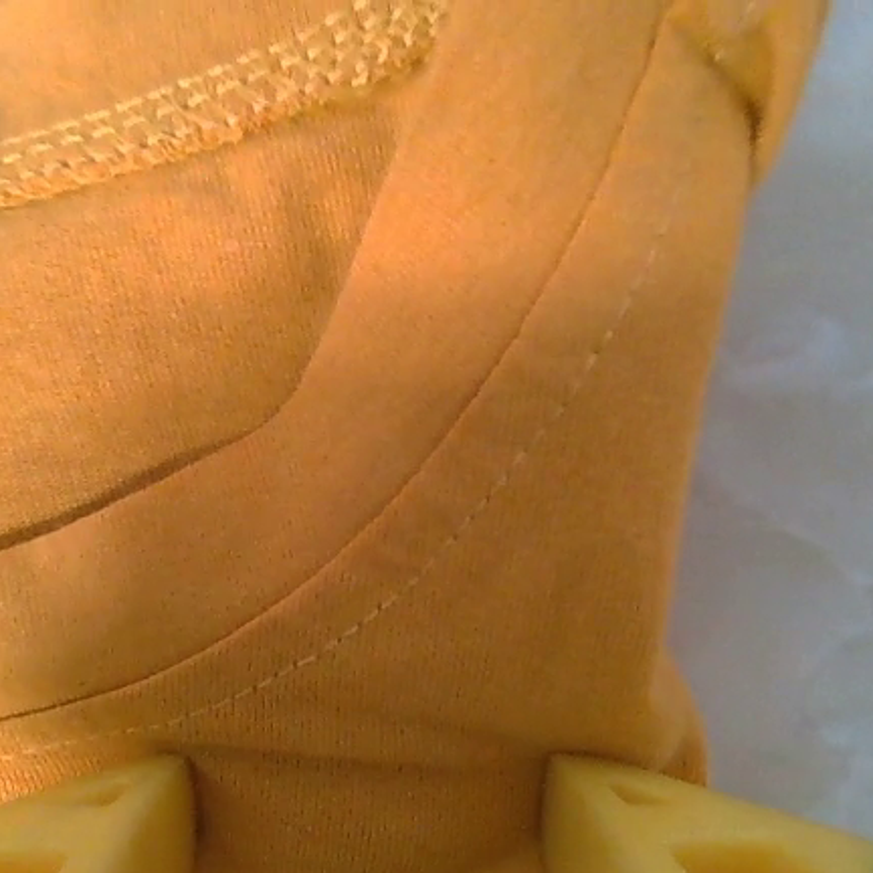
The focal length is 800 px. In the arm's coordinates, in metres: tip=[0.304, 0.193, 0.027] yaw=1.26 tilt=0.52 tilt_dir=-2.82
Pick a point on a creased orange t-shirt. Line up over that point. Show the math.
Creased orange t-shirt: pixel (257, 445)
Where the gripper would land: (373, 794)
Error right in the picture ≈ -0.013 m
Error up in the picture ≈ 0.041 m
Picture right, in the arm's axes = (cos(yaw), sin(yaw)) = (cos(1.26), sin(1.26)) = (0.306, 0.952)
Picture up, in the arm's axes = (-sin(yaw), cos(yaw)) = (-0.952, 0.306)
Move = error right · picture right + error up · picture up = -0.013 · (0.306, 0.952) + 0.041 · (-0.952, 0.306) = (-0.043, 0.000) m
Target = tip + move = (0.304, 0.193) + (-0.043, 0.000) = (0.261, 0.193) m
Distance to move = √((-0.043)² + 0.000²) = 0.043 m
Already lined up (within 0.02 m)? 0.043 ≥ 0.02, so no
